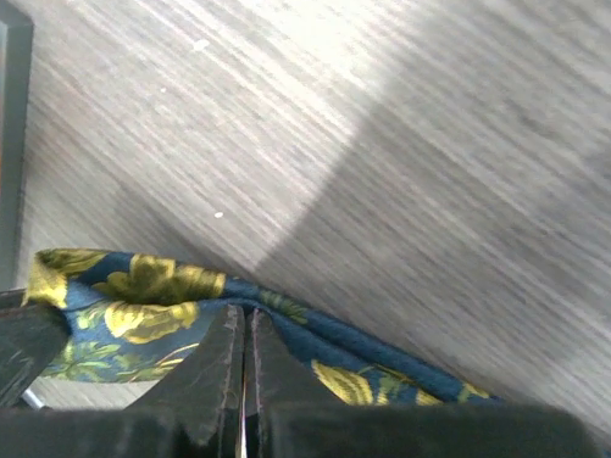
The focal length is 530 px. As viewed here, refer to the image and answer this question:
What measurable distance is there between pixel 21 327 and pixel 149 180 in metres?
0.06

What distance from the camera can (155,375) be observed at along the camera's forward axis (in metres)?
0.15

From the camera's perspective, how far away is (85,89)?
15.5cm

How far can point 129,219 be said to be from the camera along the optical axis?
169 mm

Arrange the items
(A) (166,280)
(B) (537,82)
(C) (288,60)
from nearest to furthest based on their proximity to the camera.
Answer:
(B) (537,82) → (C) (288,60) → (A) (166,280)

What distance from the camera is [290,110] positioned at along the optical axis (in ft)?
0.41

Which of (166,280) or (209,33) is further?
(166,280)

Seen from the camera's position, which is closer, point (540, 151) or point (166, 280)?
point (540, 151)

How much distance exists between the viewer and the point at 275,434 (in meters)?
0.03

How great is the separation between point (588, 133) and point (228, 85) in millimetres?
78

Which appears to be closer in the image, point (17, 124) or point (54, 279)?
point (54, 279)

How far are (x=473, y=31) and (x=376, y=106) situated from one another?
0.02 m

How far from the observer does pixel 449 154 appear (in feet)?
0.37

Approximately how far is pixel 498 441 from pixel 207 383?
0.06m

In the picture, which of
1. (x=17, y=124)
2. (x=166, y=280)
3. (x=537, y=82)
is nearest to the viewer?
(x=537, y=82)

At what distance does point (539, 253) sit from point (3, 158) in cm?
16.9

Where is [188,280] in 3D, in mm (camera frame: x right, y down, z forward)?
(-34, 15, 148)

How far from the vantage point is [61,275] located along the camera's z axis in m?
0.14

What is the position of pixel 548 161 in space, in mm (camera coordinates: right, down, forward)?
(45, -13, 104)

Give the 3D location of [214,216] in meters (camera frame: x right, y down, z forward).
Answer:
(-0.026, -0.004, 0.150)

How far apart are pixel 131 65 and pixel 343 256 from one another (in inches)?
3.07

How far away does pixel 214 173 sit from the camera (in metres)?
0.14

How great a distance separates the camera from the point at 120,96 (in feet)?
0.49
